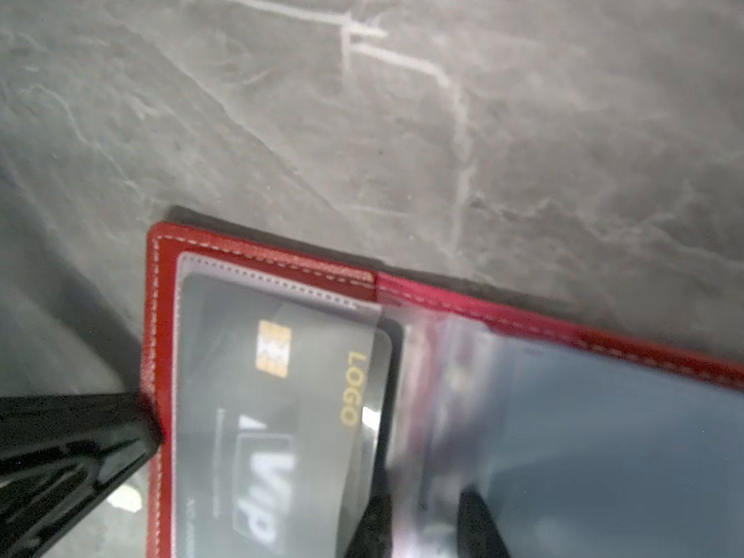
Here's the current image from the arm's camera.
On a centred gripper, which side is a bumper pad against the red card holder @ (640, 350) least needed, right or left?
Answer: Left
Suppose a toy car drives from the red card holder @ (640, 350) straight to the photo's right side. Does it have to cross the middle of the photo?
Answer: No
